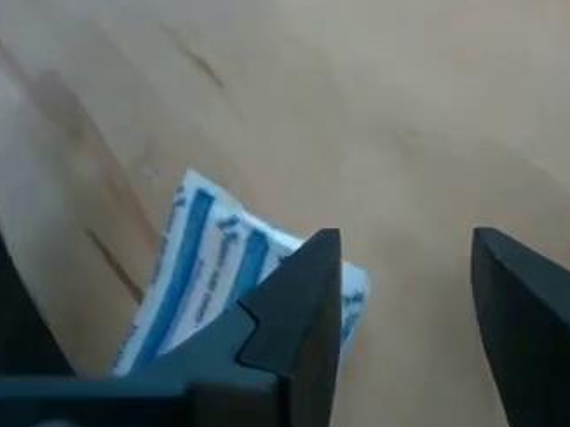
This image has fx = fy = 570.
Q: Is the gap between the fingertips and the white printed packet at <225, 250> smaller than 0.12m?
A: yep
